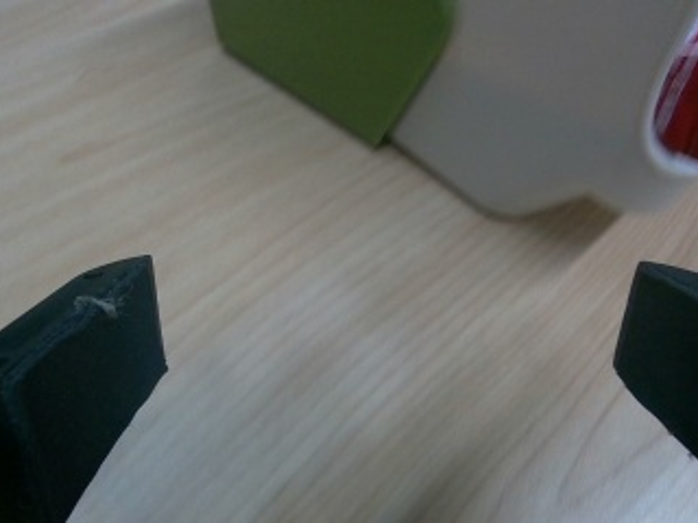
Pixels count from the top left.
Along the camera's viewing axis, the spot at (598, 295) is 166 mm out.
The camera's distance to the spot at (502, 160) comes out to 162 mm.
In camera coordinates, the spot at (247, 179) has a depth of 199 mm.
